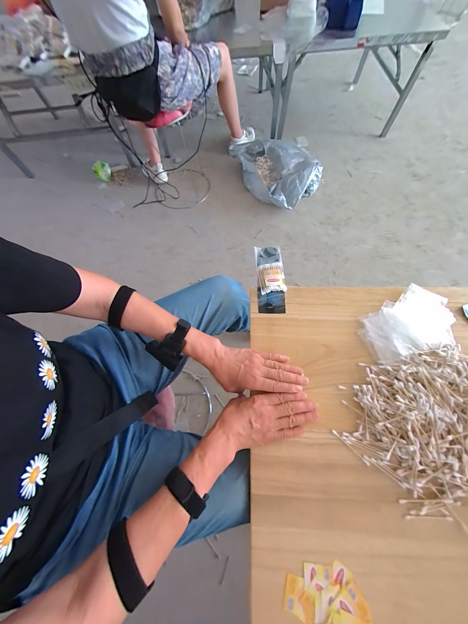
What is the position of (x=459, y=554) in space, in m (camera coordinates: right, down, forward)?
(0.329, 0.355, 0.300)

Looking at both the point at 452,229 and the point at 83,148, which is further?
the point at 83,148

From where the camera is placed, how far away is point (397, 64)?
1.159 m

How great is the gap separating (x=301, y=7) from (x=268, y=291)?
54.96 inches

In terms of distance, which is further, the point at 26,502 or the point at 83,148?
the point at 83,148

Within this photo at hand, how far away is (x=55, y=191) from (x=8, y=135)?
1.030 ft

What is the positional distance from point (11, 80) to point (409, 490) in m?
2.050

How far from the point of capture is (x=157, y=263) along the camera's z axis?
119.2cm

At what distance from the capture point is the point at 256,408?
1.162ft

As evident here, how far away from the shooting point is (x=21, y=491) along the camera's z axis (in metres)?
0.188

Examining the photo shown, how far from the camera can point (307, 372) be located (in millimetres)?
404

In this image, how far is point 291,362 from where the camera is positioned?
0.413 meters

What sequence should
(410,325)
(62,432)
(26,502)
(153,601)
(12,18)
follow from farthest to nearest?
(12,18), (153,601), (410,325), (62,432), (26,502)

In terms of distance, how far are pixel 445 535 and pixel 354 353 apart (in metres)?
0.284

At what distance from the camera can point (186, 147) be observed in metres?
1.323

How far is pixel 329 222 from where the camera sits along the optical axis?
1180 millimetres

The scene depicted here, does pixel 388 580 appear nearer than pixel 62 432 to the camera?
No

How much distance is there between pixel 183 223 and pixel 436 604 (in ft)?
4.703

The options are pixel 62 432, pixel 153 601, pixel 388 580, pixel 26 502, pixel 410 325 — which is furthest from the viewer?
pixel 153 601

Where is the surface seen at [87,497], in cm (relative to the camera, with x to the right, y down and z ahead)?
(-19.3, 24.4, 27.0)

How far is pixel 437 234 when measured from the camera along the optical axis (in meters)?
1.110

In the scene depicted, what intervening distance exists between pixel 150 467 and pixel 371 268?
3.896ft

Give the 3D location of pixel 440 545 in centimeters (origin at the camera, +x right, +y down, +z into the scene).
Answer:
(30.6, 34.7, 30.4)
